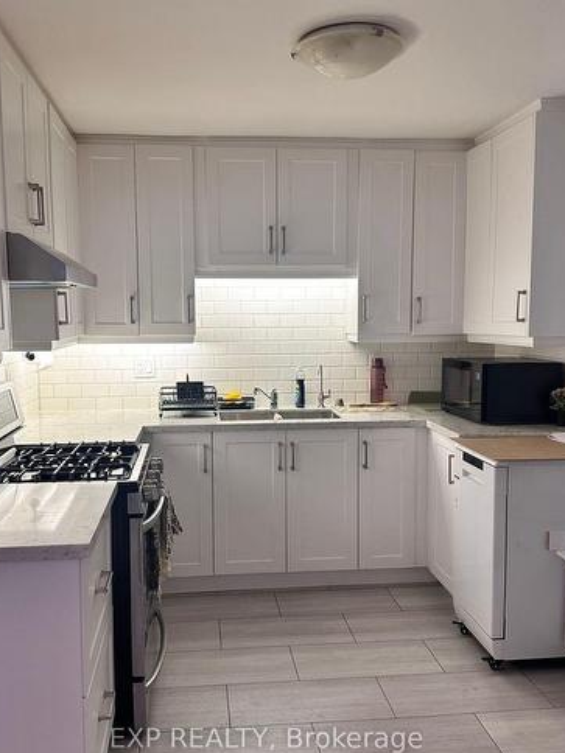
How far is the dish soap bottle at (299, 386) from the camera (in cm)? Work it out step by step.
Opposite edges: (300, 368), (300, 408)
Real size ≈ 23.8 cm
Size in the image = 408 - 368 = 40 px
Focal length ≈ 700 px
Depth = focal length · real size / size in the image = 700 · 23.8 / 40 = 416.5 cm
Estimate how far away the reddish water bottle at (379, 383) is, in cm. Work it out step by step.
Opposite edges: (378, 357), (378, 403)
Real size ≈ 27.9 cm
Size in the image = 403 - 357 = 46 px
Depth = focal length · real size / size in the image = 700 · 27.9 / 46 = 424.6 cm
